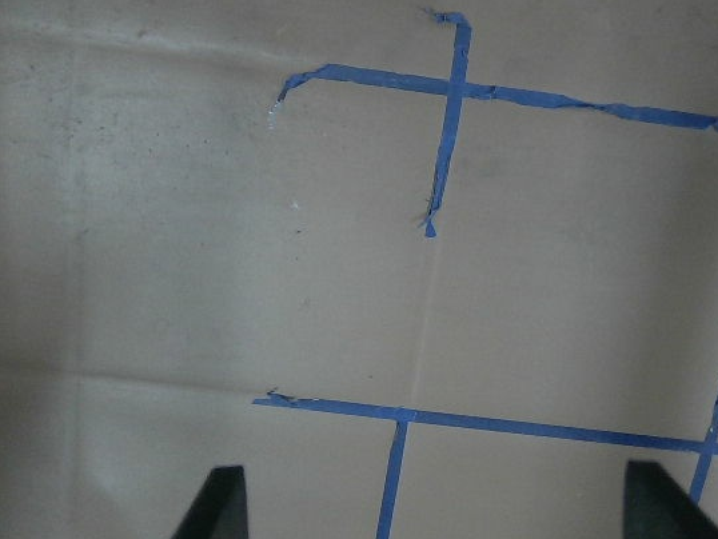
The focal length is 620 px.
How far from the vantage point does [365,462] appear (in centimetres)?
48.4

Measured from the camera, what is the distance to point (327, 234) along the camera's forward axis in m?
0.44

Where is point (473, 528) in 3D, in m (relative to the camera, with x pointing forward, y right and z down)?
(0.498, 0.091, 0.207)

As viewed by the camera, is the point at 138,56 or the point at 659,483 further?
the point at 138,56

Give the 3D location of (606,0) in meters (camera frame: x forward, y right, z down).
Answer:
(0.389, 0.160, -0.174)

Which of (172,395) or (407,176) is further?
(172,395)

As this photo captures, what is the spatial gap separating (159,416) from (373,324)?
6.96 inches

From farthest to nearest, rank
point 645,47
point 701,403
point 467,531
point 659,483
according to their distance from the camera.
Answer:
point 467,531
point 701,403
point 645,47
point 659,483

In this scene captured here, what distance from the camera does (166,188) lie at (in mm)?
430

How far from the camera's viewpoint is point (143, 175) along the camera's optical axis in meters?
0.43

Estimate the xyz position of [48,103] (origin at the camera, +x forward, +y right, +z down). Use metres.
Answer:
(0.417, -0.206, -0.110)

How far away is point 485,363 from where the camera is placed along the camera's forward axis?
0.46 m

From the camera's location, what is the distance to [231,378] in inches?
18.39

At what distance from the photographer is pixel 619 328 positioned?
449 millimetres

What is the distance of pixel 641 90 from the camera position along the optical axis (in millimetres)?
404

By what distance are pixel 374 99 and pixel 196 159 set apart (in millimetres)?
127

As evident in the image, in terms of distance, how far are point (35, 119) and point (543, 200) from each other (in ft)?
1.14

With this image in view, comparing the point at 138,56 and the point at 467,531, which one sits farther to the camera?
the point at 467,531

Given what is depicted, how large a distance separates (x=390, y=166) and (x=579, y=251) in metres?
0.15

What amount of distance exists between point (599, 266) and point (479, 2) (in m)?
0.20

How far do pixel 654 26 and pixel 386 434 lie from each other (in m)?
0.34

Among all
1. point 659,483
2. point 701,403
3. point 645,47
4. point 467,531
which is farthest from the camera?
point 467,531

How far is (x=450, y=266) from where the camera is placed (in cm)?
44.0
